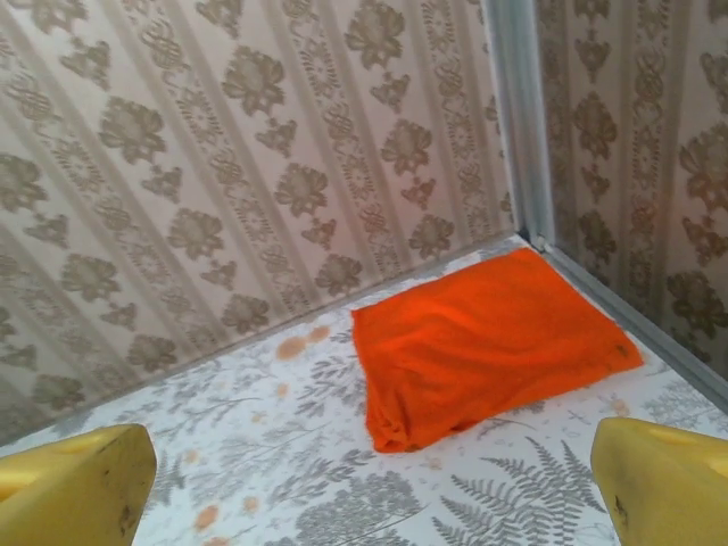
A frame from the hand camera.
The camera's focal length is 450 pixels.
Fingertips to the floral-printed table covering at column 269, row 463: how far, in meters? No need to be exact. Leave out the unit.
0.39
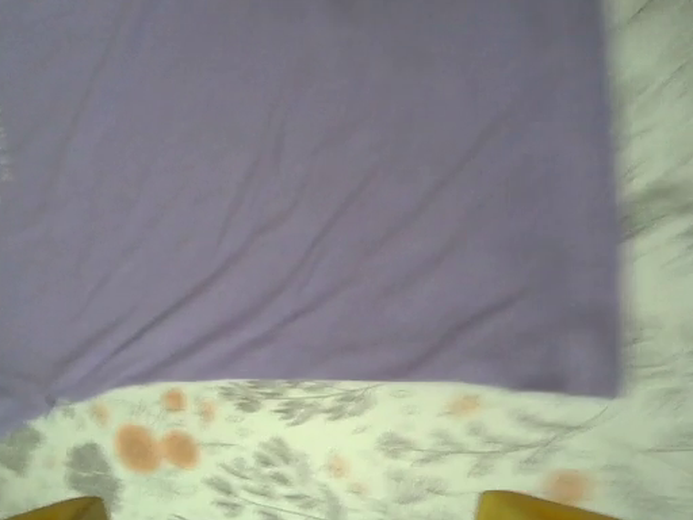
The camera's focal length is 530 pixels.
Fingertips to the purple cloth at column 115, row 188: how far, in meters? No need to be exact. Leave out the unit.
0.32
